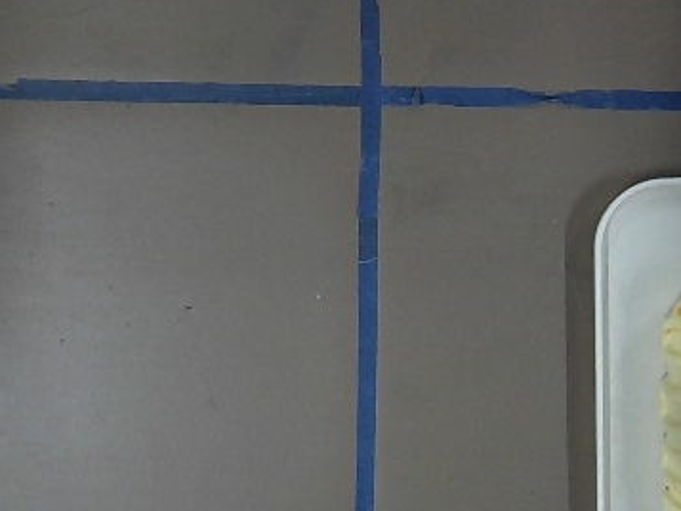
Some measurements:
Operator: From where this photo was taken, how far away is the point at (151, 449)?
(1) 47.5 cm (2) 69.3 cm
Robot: 1
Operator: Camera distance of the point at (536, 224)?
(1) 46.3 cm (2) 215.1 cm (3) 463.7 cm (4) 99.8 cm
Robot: 1
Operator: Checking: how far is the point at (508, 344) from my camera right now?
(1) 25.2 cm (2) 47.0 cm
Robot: 2
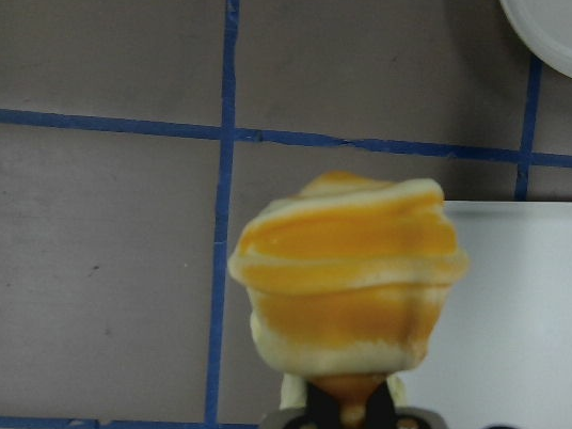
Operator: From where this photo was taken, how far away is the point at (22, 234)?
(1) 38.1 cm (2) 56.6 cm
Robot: 1
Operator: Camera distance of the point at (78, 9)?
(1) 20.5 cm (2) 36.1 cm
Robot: 2
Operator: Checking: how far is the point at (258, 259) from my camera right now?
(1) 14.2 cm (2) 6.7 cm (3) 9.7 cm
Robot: 1
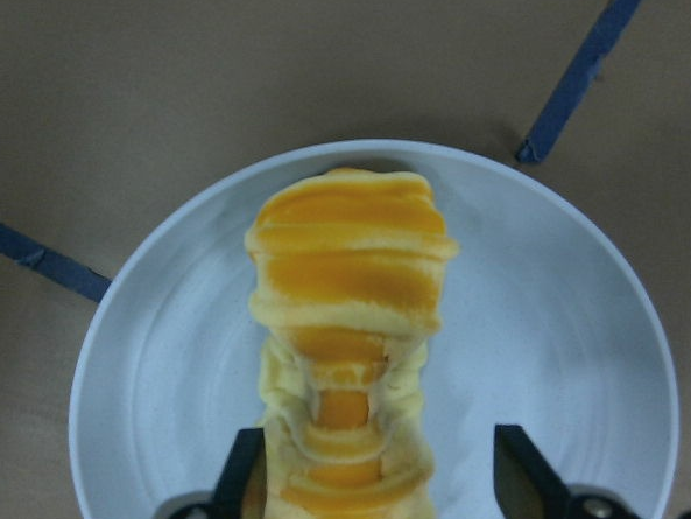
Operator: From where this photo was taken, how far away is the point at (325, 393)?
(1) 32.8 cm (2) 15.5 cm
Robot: 2
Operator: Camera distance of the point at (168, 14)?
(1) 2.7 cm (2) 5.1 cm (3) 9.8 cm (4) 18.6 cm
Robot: 4
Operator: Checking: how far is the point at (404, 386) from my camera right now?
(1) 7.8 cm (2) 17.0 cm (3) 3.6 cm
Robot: 2
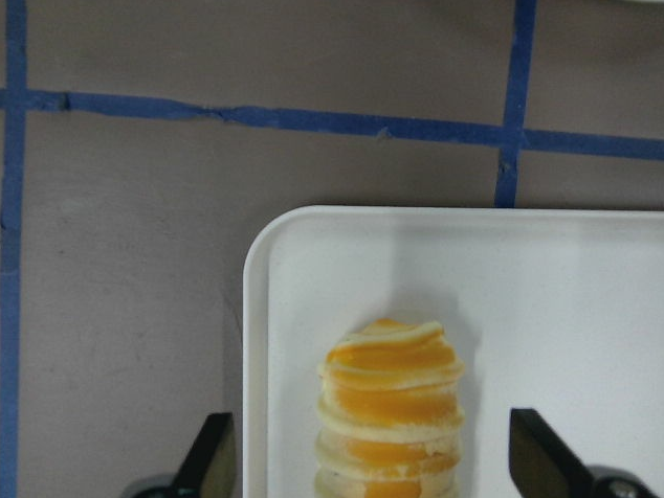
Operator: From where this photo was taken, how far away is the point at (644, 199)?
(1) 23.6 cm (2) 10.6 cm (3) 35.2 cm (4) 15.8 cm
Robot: 1
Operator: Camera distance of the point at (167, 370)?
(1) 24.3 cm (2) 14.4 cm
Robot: 1
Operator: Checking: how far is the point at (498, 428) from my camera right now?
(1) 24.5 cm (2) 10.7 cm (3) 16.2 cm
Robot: 1
